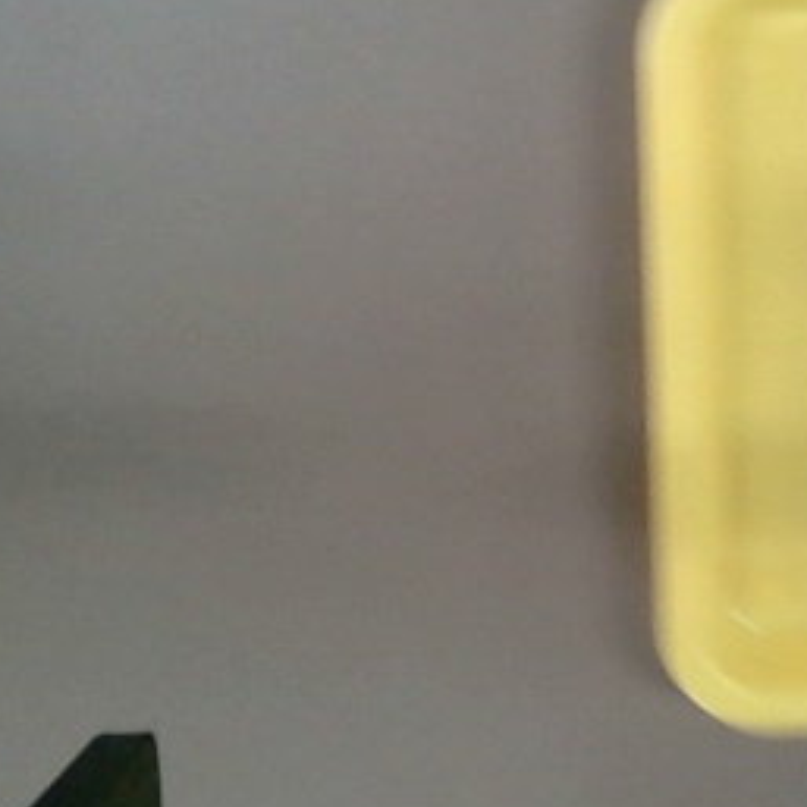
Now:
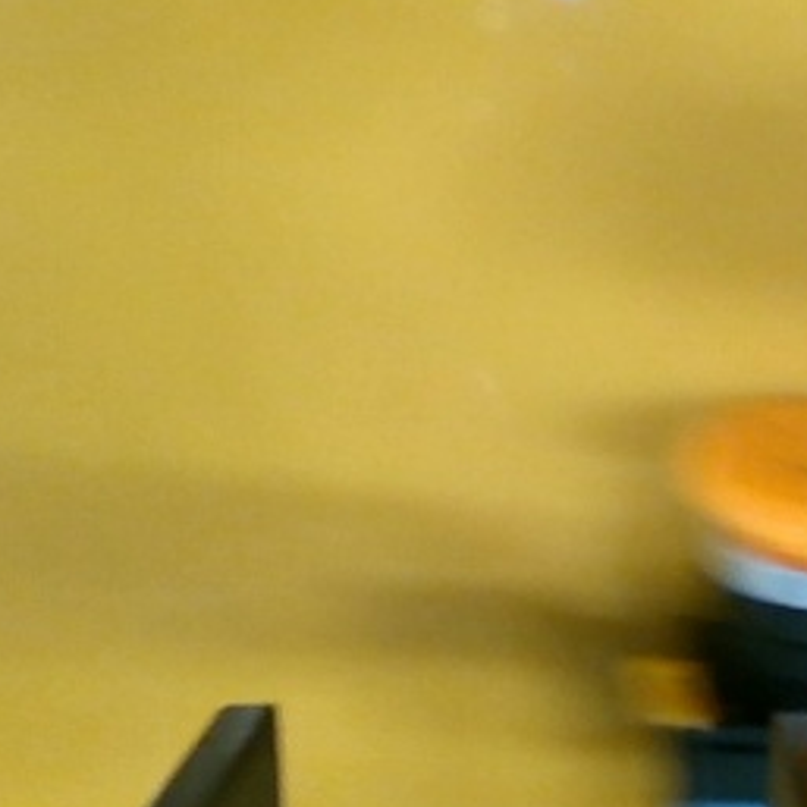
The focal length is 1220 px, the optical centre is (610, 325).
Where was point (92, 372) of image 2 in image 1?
out of view
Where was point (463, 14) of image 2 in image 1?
out of view
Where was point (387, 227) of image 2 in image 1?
out of view
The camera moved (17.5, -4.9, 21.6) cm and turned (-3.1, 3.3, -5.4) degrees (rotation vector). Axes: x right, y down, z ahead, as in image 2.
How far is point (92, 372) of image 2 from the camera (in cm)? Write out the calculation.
Same point in image 1: out of view, so can't triangulate
Depth ≈ 19.1 cm
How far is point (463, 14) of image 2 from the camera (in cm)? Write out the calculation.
Same point in image 1: out of view, so can't triangulate
Depth ≈ 17.4 cm
